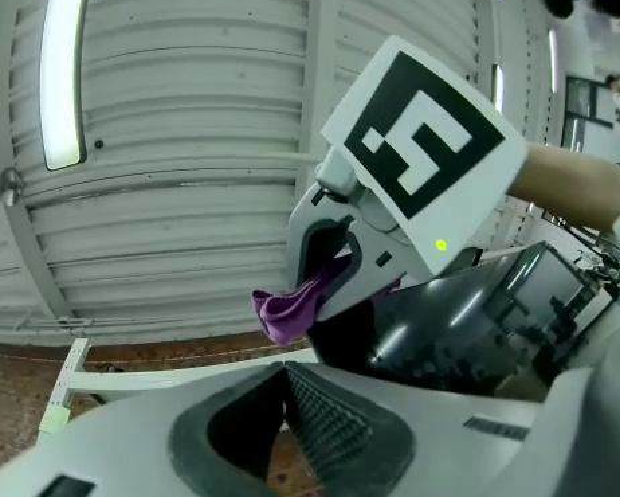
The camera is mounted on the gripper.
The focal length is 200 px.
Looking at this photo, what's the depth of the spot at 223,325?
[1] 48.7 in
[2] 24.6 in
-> 1
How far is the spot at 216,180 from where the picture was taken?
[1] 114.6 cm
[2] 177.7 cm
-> 1
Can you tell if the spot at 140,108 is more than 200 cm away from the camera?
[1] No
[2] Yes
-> 1
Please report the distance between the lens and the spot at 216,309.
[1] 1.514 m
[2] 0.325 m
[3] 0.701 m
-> 1
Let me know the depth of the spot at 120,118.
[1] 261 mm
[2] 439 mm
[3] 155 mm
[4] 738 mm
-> 4
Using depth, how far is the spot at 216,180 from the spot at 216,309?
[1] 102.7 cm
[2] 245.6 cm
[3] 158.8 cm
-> 1
